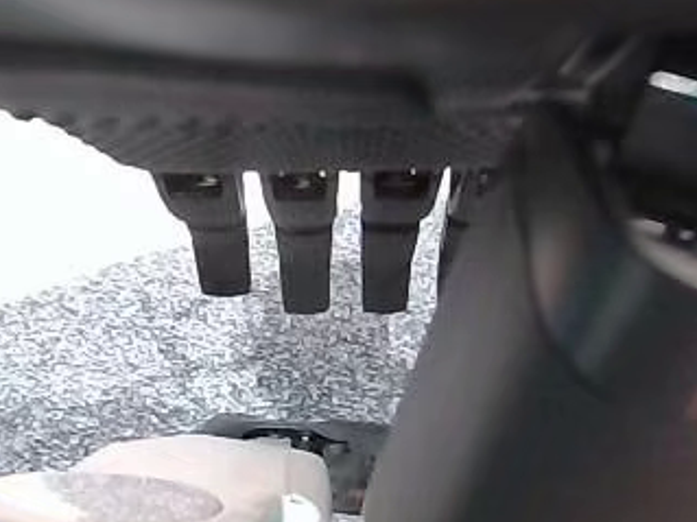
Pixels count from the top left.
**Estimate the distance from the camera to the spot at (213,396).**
46.7 cm.

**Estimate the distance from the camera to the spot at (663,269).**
5.0 cm.

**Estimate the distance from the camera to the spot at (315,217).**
15.9 cm.

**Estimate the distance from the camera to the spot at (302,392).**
47.3 cm.

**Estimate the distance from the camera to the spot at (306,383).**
47.5 cm.

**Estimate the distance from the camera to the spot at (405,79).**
6.0 cm.

